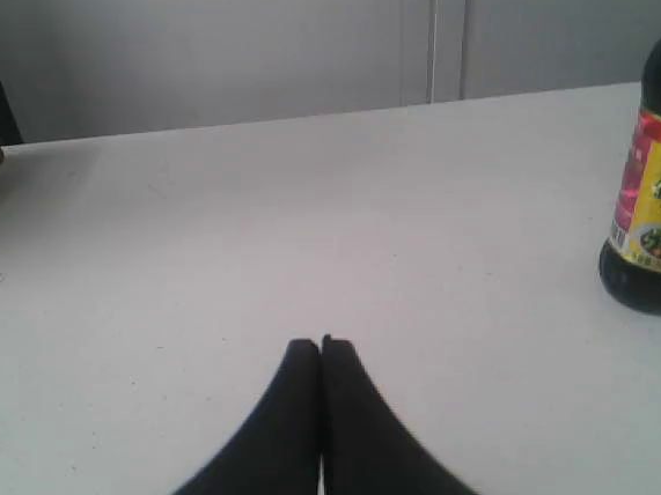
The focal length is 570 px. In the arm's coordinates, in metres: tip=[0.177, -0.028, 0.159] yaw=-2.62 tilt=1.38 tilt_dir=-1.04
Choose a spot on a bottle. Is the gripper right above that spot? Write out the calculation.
Bottle: pixel (652, 197)
Where the gripper would land: below the picture
Gap right in the picture ≈ 0.190 m
Gap up in the picture ≈ 0.208 m
Picture right, in the arm's axes = (cos(yaw), sin(yaw)) = (cos(-2.62), sin(-2.62)) = (-0.867, -0.498)
Picture up, in the arm's axes = (-sin(yaw), cos(yaw)) = (0.498, -0.867)
Move = gap right × picture right + gap up × picture up = 0.190 × (-0.867, -0.498) + 0.208 × (0.498, -0.867) = (-0.061, -0.275) m
Goal = tip + move = (0.177, -0.028) + (-0.061, -0.275) = (0.116, -0.303) m
Distance to move = √((-0.061)² + (-0.275)²) = 0.282 m
Lined up (within 0.02 m)? 0.282 ≥ 0.02, so no
